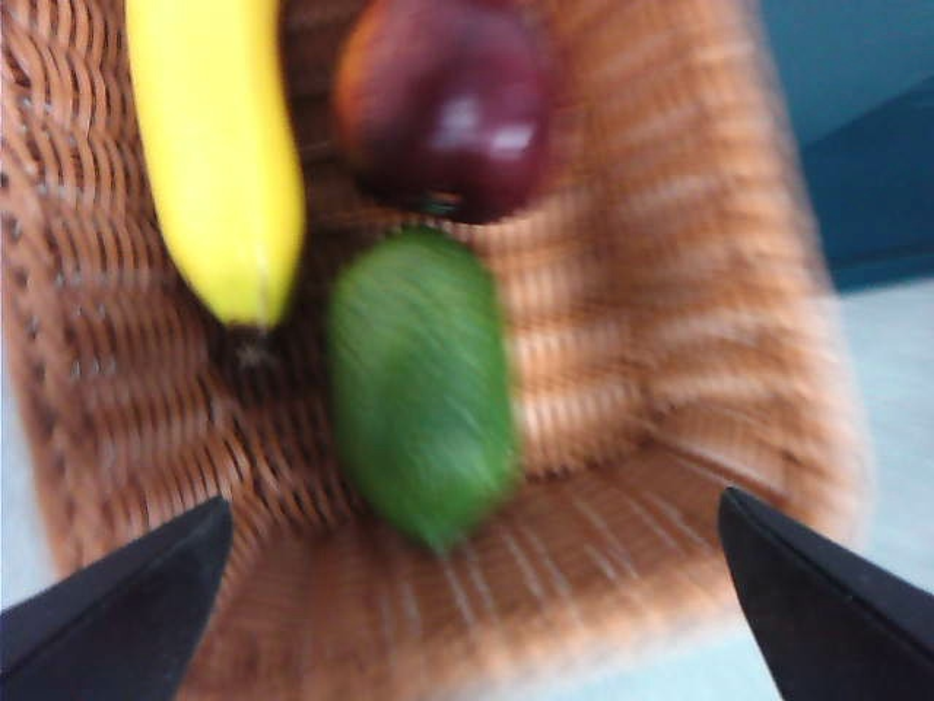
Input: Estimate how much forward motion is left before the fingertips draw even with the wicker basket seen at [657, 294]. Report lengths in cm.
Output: 9.3 centimeters
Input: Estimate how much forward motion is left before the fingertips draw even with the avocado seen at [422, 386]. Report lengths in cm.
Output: 4.4 centimeters
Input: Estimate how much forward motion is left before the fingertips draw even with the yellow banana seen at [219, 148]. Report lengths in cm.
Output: 7.4 centimeters
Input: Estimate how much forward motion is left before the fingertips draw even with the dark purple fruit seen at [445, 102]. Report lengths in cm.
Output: 7.0 centimeters
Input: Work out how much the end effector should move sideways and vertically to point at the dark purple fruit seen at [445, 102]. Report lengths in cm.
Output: 0.9 centimeters to the left, 7.1 centimeters up
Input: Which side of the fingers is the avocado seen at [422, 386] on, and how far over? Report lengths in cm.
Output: 1.5 centimeters to the left
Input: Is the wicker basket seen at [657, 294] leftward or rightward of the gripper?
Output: Right
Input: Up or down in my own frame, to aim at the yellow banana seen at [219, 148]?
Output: Up
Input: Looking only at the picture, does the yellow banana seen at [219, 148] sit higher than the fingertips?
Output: Yes
